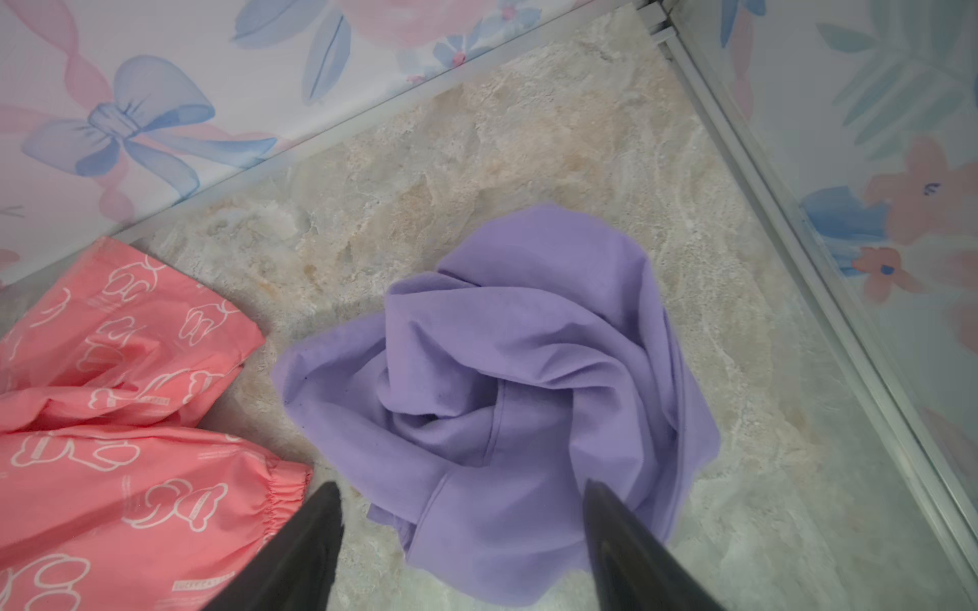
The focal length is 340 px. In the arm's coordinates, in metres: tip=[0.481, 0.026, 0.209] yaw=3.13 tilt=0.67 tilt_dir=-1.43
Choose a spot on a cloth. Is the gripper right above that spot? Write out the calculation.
Cloth: pixel (528, 381)
Spot straight below the gripper: (485, 432)
Error right in the picture ≈ 0.028 m
Error up in the picture ≈ 0.029 m
Picture right, in the arm's axes = (cos(yaw), sin(yaw)) = (cos(3.13), sin(3.13)) = (-1.000, 0.012)
Picture up, in the arm's axes = (-sin(yaw), cos(yaw)) = (-0.012, -1.000)
Move = error right * picture right + error up * picture up = 0.028 * (-1.000, 0.012) + 0.029 * (-0.012, -1.000) = (-0.028, -0.029) m
Goal = tip + move = (0.481, 0.026) + (-0.028, -0.029) = (0.453, -0.003) m
Length of the move = sqrt((-0.028)^2 + (-0.029)^2) = 0.040 m
Lined up (within 0.02 m)? 0.040 >= 0.02, so no
